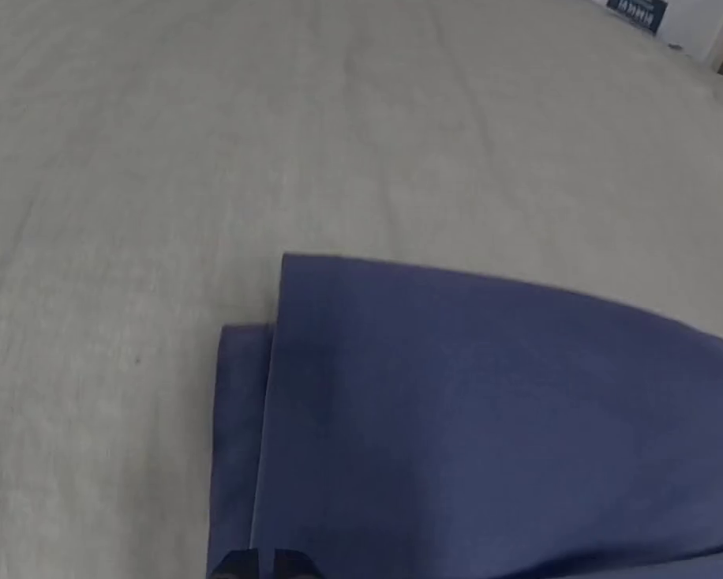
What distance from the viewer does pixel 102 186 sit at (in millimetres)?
181

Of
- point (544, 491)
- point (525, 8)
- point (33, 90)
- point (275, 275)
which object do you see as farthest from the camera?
point (525, 8)

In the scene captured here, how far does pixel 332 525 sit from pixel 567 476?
0.091 m

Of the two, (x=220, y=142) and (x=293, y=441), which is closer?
(x=293, y=441)

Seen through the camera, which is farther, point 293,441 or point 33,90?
point 33,90

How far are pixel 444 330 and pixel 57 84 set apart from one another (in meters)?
0.277

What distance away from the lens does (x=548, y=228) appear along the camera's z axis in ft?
0.768

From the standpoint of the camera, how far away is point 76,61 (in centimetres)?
25.0

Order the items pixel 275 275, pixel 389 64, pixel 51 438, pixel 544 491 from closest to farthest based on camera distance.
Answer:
pixel 51 438 → pixel 544 491 → pixel 275 275 → pixel 389 64

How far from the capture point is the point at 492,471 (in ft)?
0.468

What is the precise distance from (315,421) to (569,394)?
0.343 feet

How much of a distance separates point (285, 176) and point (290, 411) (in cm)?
11.7

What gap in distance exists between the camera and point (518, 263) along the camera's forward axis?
210 mm

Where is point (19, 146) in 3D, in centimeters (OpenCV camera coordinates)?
(-18.0, -8.8, 19.0)

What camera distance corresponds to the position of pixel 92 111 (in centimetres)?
21.5

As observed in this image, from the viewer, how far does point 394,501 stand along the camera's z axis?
0.129 m

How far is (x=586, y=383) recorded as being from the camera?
0.174 m

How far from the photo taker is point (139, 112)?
0.220 m

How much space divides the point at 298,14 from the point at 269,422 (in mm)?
346

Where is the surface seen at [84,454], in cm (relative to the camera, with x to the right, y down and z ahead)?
(-8.6, 5.1, 11.4)

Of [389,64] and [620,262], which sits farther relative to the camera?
[389,64]

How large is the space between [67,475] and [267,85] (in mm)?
237

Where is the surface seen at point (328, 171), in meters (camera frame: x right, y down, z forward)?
(-0.014, -0.057, 0.215)
